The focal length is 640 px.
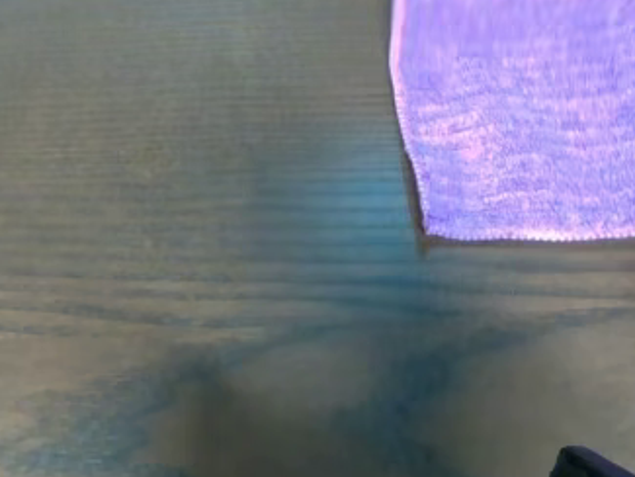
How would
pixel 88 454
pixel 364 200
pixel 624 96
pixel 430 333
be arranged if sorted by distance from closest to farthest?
pixel 88 454 → pixel 430 333 → pixel 364 200 → pixel 624 96

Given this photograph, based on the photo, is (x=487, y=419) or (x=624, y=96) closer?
(x=487, y=419)

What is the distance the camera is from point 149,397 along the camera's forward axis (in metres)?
0.202

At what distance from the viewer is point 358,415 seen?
0.203 meters

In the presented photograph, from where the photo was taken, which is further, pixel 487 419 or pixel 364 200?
pixel 364 200

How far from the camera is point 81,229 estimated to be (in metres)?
0.229

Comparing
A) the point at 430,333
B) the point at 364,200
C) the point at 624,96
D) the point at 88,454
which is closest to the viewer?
the point at 88,454

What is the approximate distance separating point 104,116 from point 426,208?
134 millimetres

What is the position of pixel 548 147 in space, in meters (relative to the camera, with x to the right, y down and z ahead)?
(0.087, -0.035, 0.255)

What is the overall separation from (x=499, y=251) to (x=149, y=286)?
0.125 m

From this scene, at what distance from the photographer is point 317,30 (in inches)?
11.05

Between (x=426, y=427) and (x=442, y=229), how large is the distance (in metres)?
0.071

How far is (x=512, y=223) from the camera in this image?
0.781ft

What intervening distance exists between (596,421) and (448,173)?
98 millimetres

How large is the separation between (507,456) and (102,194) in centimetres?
16.8

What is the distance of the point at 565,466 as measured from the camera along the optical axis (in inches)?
3.68

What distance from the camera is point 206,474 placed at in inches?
7.55

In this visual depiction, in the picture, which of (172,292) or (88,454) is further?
(172,292)

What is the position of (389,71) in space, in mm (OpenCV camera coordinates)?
(29, -69, 271)

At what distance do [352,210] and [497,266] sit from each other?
0.179 feet

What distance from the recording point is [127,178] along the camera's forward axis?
0.789 ft

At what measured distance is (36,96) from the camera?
25.8 cm

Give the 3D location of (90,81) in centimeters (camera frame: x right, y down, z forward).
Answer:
(-9.7, -6.7, 26.3)
